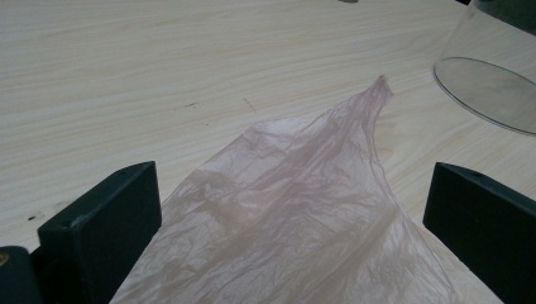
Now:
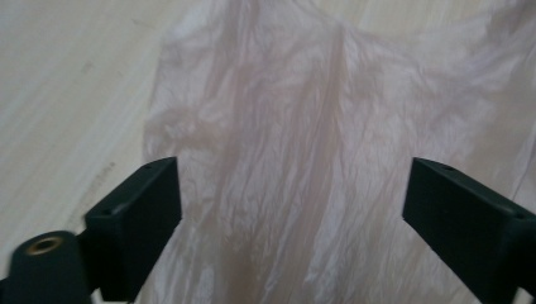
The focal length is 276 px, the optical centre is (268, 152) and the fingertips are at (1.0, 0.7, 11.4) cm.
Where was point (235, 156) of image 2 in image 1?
[241, 249]
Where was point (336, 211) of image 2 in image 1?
out of view
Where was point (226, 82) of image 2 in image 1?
[277, 186]
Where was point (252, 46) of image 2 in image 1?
[316, 173]
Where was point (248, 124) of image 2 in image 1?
[270, 231]
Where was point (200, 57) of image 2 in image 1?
[271, 153]
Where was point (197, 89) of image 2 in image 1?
[252, 174]
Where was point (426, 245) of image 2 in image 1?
out of view
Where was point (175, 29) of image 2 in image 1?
[268, 122]
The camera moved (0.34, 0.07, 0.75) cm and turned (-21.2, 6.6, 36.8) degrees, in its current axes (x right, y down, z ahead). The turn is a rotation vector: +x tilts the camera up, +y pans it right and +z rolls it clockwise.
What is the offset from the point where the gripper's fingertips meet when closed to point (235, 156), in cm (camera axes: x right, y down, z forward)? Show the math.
Same point in image 1: (241, 249)
Lens distortion: small
With the camera's turn undone = (241, 249) rotated by (21.2, -6.6, -36.8) degrees = (242, 157)
Parallax in x = 242 − 235 = 7 px, too small to triangulate
Estimated depth ≈ 15.2 cm
Right of the camera = (x − centre x) × depth ÷ focal length = (235 − 268) × 15.2 ÷ 276 = -1.8 cm
Down from the camera = (y − centre y) × depth ÷ focal length = (156 − 152) × 15.2 ÷ 276 = 0.2 cm
Offset = (right, down, depth) − fingertips = (-1.8, 0.2, 15.2) − (1.0, 0.7, 11.4) = (-2.8, -0.5, 3.8) cm
Between the fingers? no
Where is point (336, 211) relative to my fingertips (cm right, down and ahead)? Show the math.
Same point in image 1: out of view, so can't triangulate
Estimated depth ≈ 13.7 cm
Right of the camera = (x − centre x) × depth ÷ focal length = (336 − 268) × 13.7 ÷ 276 = 3.4 cm
Down from the camera = (y − centre y) × depth ÷ focal length = (211 − 152) × 13.7 ÷ 276 = 2.9 cm
Offset = (right, down, depth) − fingertips = (3.4, 2.9, 13.7) − (1.0, 0.7, 11.4) = (2.4, 2.2, 2.3) cm
Between the fingers? no
